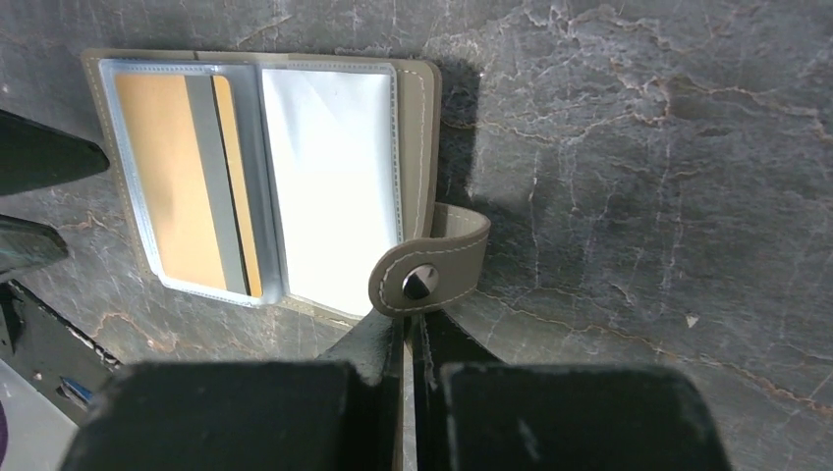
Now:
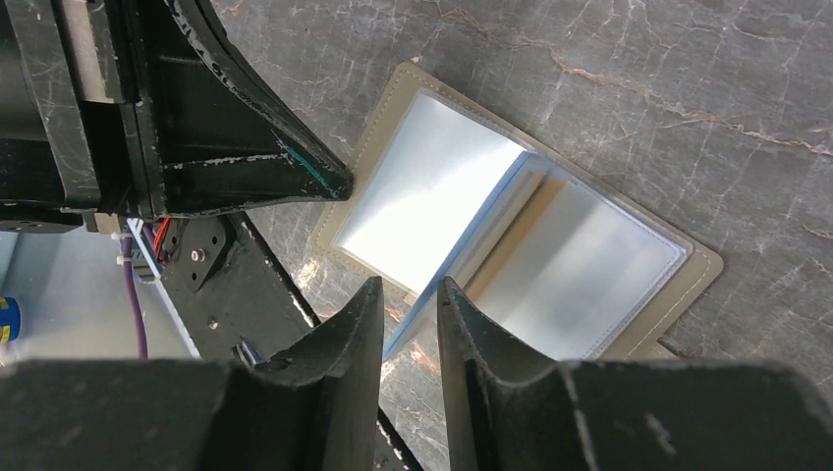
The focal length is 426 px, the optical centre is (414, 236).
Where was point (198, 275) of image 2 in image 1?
[5, 340]
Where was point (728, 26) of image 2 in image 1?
out of view
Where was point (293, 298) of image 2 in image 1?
[71, 331]
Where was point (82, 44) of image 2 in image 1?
out of view
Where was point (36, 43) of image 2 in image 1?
out of view
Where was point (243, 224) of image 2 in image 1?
[10, 283]
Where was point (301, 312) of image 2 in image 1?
[81, 339]
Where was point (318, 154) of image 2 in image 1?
moved
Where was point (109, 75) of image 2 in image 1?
out of view
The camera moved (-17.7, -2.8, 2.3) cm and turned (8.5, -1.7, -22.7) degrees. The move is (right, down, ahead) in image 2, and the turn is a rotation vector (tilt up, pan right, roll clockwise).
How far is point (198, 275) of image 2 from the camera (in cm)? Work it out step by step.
Match in image 1: (5, 340)
Lens distortion: small
With the camera's turn undone = (5, 340) rotated by (-8.5, 1.7, 22.7) degrees = (1, 238)
Parallax in x = 1 - 198 = -197 px
Pixels from centre = 1 - 414 = -413 px
Depth = (focal length · move right - pixels from centre · move ahead) / parallax = (426 · (-17.7) - (-413) · 2.3) / (-197) = (-7540.2 - (-949.9)) / (-197) = -6590.3 / (-197) = 33.5 cm
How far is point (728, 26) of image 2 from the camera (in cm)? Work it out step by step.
Match in image 1: out of view, so can't triangulate
Depth by eye ≈ 15.7 cm
